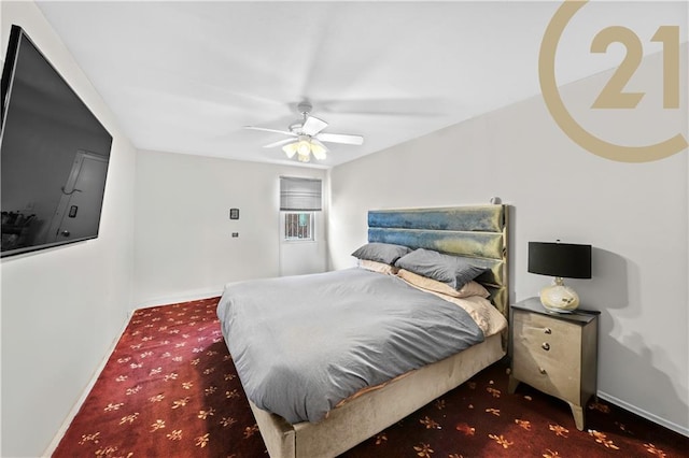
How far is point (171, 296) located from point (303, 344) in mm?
3700

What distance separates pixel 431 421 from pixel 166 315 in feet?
12.0

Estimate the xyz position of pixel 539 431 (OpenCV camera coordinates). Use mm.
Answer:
(1276, 1325, 1757)

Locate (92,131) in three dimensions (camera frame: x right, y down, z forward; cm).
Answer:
(-174, -67, 185)

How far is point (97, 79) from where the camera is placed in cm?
208

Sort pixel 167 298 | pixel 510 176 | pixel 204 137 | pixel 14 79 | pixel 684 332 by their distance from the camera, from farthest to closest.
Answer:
pixel 167 298 > pixel 204 137 > pixel 510 176 > pixel 684 332 > pixel 14 79

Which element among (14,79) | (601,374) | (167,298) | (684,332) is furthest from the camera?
(167,298)

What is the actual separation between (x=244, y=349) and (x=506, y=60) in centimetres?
261

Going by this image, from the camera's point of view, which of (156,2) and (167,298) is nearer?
(156,2)

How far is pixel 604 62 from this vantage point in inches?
74.1

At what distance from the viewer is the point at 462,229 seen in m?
2.91

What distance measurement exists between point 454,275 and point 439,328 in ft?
2.15

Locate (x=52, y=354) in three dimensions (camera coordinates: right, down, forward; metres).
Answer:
(-1.76, 0.76, 1.62)

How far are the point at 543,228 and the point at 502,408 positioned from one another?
1.49 meters

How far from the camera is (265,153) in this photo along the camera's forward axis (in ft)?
14.1

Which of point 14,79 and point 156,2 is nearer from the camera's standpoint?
point 14,79

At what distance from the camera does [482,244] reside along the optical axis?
2.69m

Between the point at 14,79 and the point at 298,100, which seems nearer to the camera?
the point at 14,79

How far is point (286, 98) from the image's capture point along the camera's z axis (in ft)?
7.70

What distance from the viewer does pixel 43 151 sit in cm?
129

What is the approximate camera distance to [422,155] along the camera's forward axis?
11.4 ft

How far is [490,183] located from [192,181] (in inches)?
171

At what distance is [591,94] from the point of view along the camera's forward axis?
2055 mm
